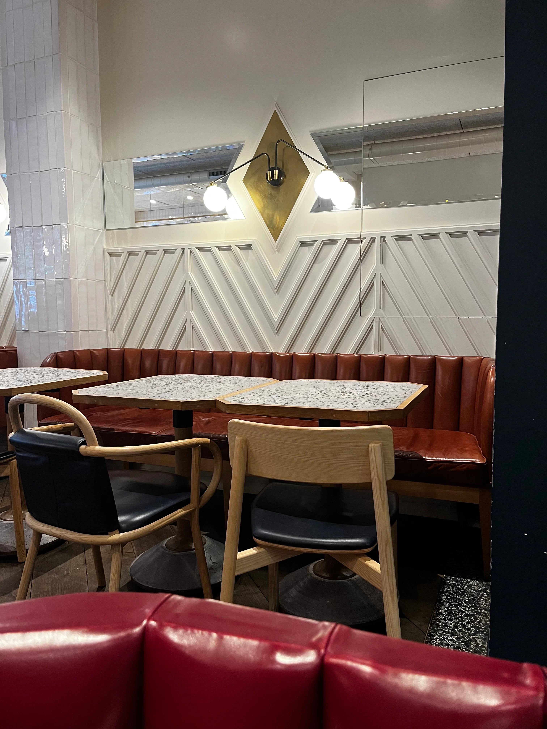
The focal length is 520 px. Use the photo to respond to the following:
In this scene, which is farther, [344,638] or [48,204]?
[48,204]

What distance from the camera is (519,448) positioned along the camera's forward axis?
3.50 feet

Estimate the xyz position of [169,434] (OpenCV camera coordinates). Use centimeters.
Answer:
(-59, 40, 297)

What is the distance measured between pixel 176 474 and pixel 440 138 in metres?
2.62

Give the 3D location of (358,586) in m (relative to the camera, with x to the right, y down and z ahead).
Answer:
(0.34, 0.88, 2.07)

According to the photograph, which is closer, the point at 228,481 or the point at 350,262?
the point at 228,481

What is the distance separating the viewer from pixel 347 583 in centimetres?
209

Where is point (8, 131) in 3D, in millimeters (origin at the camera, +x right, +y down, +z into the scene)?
(-2132, -1880, 4199)

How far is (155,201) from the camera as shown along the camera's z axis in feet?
13.6

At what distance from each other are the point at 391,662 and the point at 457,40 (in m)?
3.69

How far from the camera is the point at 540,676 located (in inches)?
18.5

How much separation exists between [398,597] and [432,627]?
15cm

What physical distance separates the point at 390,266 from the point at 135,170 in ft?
7.35

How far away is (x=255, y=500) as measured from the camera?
1769 millimetres

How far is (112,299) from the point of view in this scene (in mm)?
4352

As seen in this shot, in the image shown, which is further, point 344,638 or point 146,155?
point 146,155

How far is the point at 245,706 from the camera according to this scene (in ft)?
1.62

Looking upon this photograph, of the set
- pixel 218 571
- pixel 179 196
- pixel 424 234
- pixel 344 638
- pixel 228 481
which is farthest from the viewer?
pixel 179 196

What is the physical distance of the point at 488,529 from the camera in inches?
90.3

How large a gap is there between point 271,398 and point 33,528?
2.97 ft

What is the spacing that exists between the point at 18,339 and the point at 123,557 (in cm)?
259

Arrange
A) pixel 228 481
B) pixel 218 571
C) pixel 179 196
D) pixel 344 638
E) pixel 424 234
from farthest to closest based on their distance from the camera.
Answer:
pixel 179 196 → pixel 424 234 → pixel 228 481 → pixel 218 571 → pixel 344 638

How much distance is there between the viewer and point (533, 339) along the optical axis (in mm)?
1042
